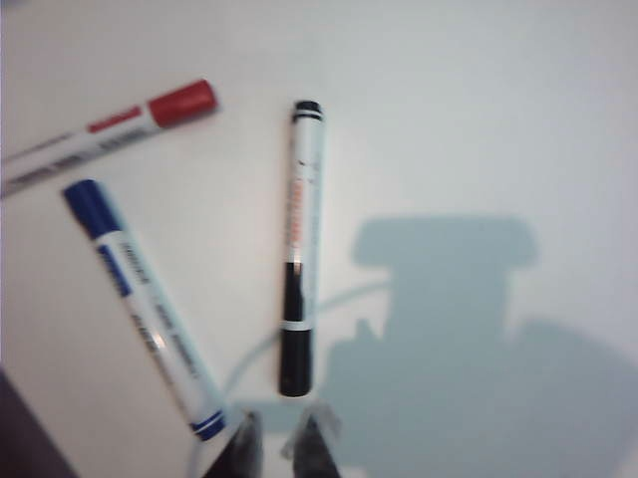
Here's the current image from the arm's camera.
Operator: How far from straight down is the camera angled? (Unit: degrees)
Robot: 5 deg
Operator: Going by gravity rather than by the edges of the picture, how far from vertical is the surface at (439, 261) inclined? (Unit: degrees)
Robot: 90 deg
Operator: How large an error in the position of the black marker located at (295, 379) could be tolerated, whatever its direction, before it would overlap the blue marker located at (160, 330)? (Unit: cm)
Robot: 3.0 centimetres
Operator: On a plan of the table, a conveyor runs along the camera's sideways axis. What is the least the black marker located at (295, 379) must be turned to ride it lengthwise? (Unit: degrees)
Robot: 88 deg
